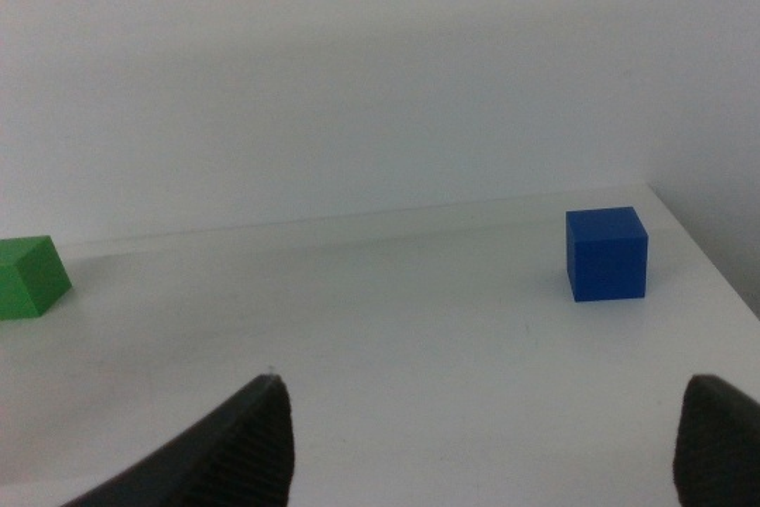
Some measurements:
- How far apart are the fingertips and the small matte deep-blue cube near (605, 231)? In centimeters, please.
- around 35.0 cm
